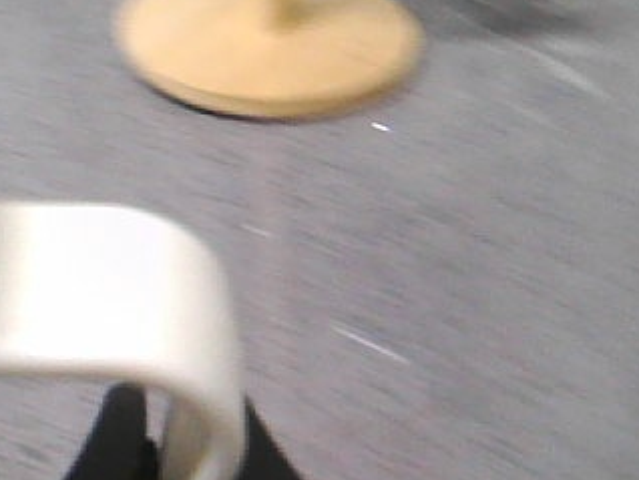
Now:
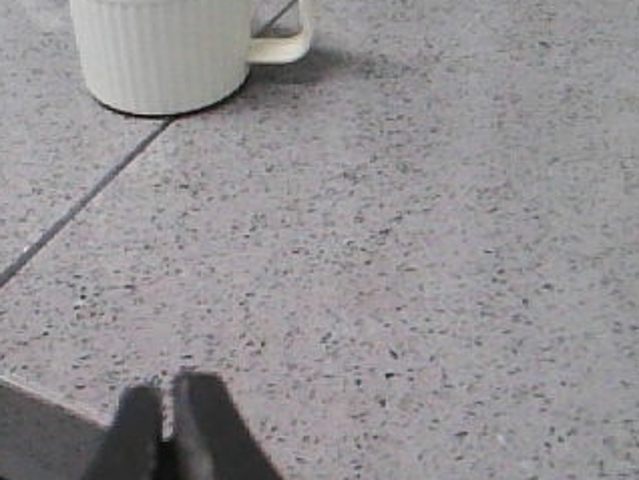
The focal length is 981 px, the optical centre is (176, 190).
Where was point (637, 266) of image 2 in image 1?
out of view
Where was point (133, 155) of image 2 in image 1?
out of view
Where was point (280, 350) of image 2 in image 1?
out of view
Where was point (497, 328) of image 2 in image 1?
out of view
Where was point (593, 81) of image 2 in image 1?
out of view
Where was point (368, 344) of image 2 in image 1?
out of view
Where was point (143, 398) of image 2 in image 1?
on the gripper
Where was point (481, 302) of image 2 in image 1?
out of view
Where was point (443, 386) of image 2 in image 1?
out of view
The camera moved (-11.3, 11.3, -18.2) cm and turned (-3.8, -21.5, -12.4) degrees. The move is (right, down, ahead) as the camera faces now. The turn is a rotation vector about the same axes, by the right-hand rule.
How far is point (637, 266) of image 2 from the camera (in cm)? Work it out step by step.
Same point in image 1: out of view, so can't triangulate
Estimated depth: about 30.5 cm
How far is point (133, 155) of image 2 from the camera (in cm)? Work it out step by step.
Same point in image 1: out of view, so can't triangulate
Estimated depth: about 38.5 cm
